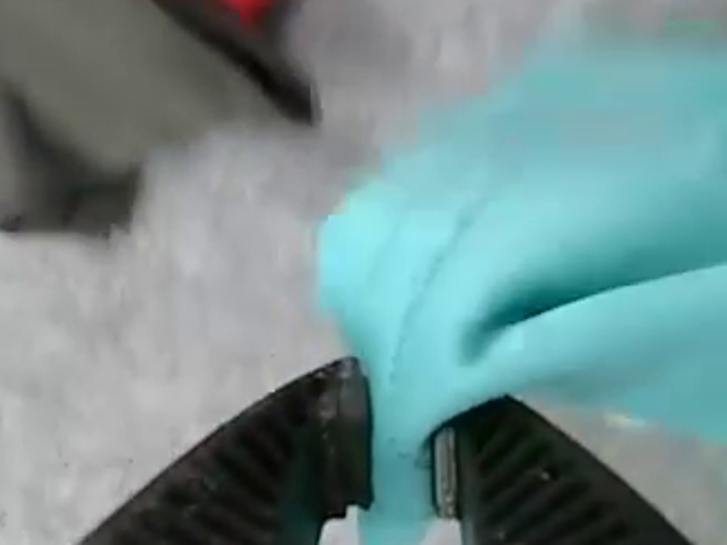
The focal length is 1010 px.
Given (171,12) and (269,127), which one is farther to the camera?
(269,127)

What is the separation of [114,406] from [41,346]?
2.3cm

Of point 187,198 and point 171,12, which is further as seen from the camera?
point 187,198

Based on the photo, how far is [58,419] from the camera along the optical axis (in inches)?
10.26

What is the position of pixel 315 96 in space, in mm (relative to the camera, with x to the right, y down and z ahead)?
(-11, -40, 225)

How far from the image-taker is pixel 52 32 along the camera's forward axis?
21.2 centimetres

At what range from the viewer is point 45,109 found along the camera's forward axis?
0.222m

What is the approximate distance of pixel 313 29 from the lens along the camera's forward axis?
8.68 inches

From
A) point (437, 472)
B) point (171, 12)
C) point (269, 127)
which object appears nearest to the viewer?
point (437, 472)

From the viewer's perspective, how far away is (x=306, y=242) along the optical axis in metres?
0.238

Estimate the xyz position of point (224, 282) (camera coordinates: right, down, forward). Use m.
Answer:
(-0.033, 0.002, 0.243)

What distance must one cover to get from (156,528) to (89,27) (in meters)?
0.140

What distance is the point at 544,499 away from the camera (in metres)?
0.104

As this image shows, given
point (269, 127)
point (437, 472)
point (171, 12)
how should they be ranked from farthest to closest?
point (269, 127) → point (171, 12) → point (437, 472)

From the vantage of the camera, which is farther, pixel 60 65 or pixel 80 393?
pixel 80 393

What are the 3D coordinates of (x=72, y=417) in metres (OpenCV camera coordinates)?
(-0.072, 0.036, 0.260)

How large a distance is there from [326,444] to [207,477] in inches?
0.72

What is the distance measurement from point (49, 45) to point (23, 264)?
2.33 inches

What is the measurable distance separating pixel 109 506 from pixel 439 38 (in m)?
0.145

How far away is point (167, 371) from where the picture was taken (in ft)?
0.828

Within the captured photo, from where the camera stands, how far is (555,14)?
0.699 ft

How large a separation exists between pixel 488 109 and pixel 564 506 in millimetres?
132

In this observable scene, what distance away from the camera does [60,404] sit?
259mm
